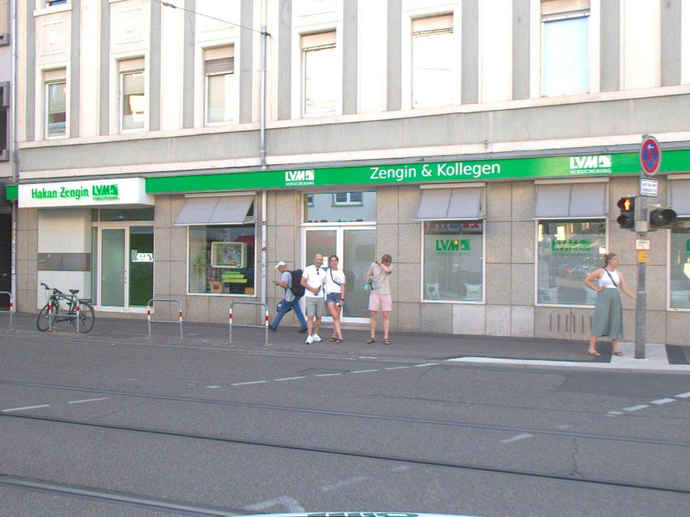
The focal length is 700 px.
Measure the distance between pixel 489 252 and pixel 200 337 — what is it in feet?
22.3

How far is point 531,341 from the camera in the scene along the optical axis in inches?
590

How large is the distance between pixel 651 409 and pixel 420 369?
404 cm

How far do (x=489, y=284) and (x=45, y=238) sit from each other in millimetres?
13243

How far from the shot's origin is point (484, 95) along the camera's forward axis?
15541 millimetres

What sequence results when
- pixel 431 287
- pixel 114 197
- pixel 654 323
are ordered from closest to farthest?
pixel 654 323 → pixel 431 287 → pixel 114 197

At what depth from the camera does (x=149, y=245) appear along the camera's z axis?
21374 mm

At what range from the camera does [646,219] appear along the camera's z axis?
1236 cm

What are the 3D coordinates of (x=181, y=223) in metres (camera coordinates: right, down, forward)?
(-4.26, -0.87, 18.01)

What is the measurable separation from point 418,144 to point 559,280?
14.1ft

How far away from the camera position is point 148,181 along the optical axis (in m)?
18.7

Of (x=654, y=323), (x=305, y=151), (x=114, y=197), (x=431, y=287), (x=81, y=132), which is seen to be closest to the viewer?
(x=654, y=323)

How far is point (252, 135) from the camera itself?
58.7ft

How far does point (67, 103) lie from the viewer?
66.9 feet

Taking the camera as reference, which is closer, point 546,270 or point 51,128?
point 546,270

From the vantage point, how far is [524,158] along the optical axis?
15.2 m

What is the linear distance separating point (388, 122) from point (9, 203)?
1193 cm

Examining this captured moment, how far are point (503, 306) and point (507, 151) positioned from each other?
3.26 meters

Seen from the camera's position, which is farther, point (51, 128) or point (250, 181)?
point (51, 128)

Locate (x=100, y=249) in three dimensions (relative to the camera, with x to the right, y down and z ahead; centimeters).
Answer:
(-715, -25, 2016)

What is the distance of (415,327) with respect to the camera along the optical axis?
633 inches

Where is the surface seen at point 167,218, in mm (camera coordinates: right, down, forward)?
(-4849, -1035, 18831)

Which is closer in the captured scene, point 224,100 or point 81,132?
point 224,100
